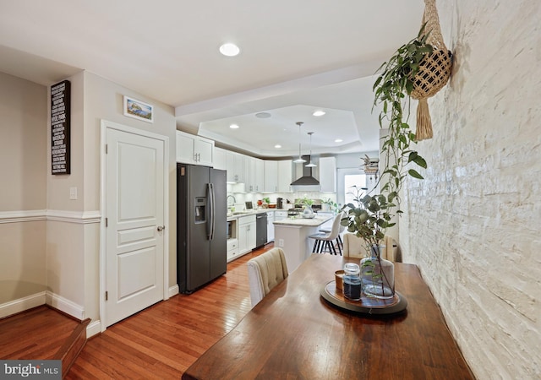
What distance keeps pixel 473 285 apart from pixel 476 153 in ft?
1.34

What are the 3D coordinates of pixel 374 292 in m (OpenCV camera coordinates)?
(0.52, 0.52, 1.21)

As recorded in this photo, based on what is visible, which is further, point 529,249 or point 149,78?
point 149,78

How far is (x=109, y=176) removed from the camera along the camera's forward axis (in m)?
2.41

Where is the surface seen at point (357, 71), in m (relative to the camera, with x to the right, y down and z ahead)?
(0.77, -1.05, 2.13)

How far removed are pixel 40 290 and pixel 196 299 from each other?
5.49 feet

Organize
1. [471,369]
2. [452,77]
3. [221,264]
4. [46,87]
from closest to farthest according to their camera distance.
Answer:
[471,369] < [452,77] < [46,87] < [221,264]

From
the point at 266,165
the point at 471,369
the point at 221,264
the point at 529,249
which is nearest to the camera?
the point at 529,249

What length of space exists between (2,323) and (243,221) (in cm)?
337

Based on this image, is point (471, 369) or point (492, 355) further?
point (471, 369)

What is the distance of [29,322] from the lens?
7.77ft

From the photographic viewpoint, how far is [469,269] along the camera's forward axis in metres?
0.78

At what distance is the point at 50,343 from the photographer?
2061mm

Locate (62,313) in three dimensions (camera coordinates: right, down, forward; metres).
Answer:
(-2.13, 1.27, 2.47)

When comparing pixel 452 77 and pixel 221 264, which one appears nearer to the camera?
pixel 452 77

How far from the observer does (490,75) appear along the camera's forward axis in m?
0.64

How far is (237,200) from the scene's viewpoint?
5.93 meters

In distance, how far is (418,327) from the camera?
974 mm

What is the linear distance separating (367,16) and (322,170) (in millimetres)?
5093

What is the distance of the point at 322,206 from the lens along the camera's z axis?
670 centimetres

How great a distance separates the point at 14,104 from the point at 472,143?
382 cm

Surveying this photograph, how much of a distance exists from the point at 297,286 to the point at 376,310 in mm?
470

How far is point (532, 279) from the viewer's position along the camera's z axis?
0.48 m
